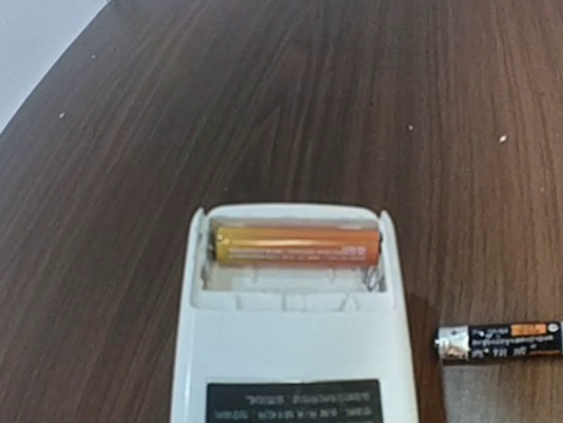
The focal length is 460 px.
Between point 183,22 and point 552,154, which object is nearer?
point 552,154

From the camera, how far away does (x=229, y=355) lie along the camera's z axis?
9.5 centimetres

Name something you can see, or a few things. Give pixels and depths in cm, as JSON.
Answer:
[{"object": "white remote control", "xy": [295, 392], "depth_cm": 9.0}]

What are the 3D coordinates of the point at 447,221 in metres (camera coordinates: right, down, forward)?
(0.061, 0.004, 0.161)

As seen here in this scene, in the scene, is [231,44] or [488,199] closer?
[488,199]

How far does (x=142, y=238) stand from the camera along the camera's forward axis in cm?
23.3

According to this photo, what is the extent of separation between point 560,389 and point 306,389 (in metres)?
0.079

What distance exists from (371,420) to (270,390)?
0.022 meters

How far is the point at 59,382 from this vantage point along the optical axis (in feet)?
0.645

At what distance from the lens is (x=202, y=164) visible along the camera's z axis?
9.82 inches

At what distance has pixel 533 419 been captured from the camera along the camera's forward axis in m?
0.108

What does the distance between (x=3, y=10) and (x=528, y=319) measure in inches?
27.03

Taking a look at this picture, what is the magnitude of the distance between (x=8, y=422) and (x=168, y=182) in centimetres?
16.1

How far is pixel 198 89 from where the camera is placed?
0.309 m

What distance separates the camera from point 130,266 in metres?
0.224

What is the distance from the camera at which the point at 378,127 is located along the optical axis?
0.681ft

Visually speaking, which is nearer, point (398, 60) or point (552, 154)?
point (552, 154)

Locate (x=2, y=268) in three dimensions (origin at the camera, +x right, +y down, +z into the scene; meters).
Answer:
(-0.204, 0.040, 0.291)
